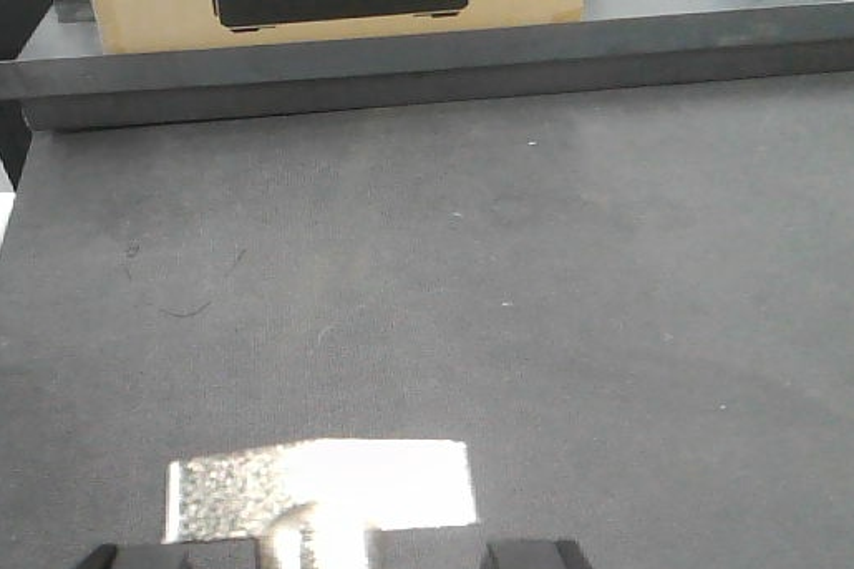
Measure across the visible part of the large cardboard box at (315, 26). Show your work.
Real size: about 39.7 cm
Opposite edges: (100, 26), (506, 26)
Apparent size = 506 - 100 = 406 px
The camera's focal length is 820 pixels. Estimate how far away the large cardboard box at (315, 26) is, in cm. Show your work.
Distance from the camera = focal length * real size / apparent size = 820 * 39.7 / 406 = 80.2 cm
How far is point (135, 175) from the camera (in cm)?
80.0
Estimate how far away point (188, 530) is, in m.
0.140
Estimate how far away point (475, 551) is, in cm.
52.6
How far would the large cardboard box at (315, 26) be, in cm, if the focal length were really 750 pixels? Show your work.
Distance from the camera = focal length * real size / apparent size = 750 * 39.7 / 406 = 73.3 cm
